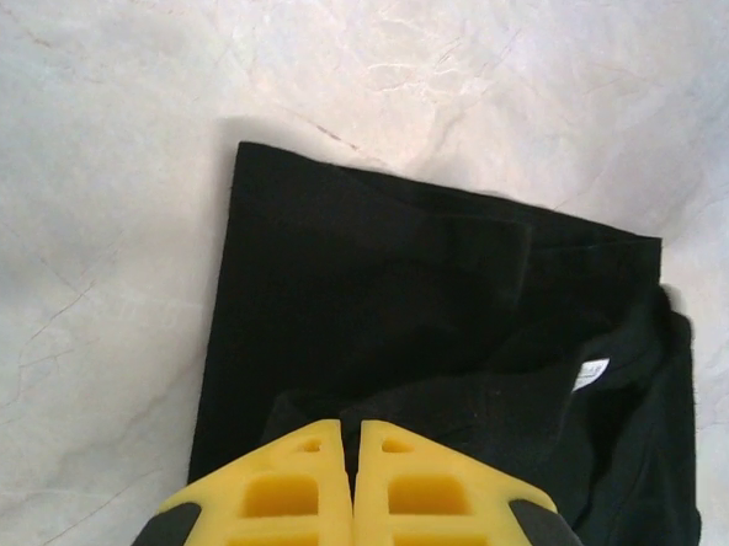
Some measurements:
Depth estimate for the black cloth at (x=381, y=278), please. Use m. 0.178 m
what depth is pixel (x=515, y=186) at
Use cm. 23.0 cm
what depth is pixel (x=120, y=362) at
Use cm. 14.0 cm
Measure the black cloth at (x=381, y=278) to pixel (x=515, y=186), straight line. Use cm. 9.3 cm
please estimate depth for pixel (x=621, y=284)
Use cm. 25.4 cm
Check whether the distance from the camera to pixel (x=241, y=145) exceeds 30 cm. no
